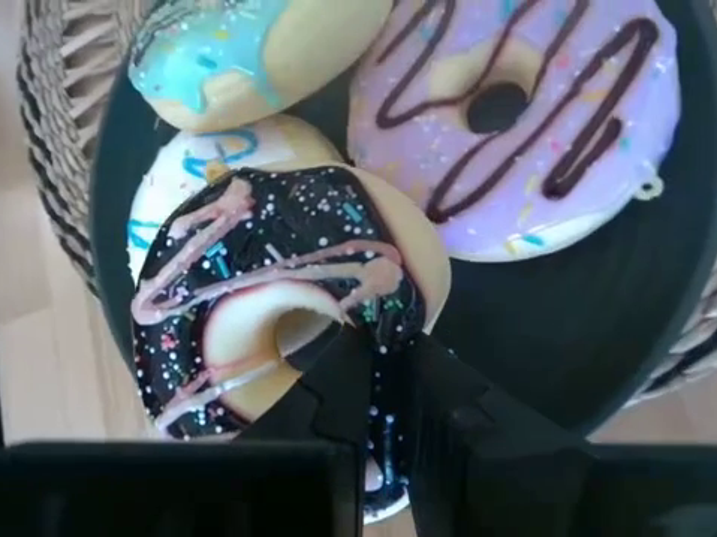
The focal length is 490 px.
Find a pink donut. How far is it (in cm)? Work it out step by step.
Pixel: (518, 105)
Endpoints: (349, 130), (674, 130)
Apparent span = 674 - 349 = 325 px
Real span ~ 7.9 cm
Distance from the camera = focal length * real span / apparent span = 490 * 7.9 / 325 = 11.9 cm
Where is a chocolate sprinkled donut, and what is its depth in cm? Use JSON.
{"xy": [264, 255], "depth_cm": 10.1}
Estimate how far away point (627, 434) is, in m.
0.136
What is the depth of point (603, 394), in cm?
11.5
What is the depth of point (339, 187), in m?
0.103
